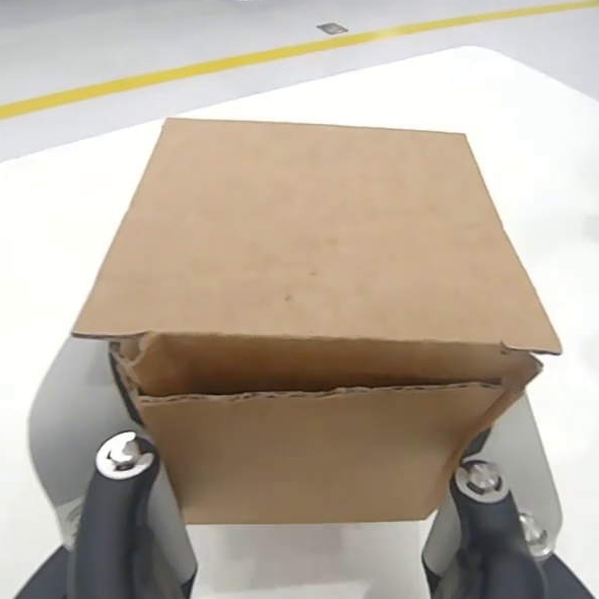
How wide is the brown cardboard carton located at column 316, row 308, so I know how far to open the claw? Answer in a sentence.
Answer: The true width of the brown cardboard carton located at column 316, row 308 is 0.083 m.
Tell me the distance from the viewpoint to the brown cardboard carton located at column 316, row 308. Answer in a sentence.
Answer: The distance between the lens and the brown cardboard carton located at column 316, row 308 is 0.086 m.
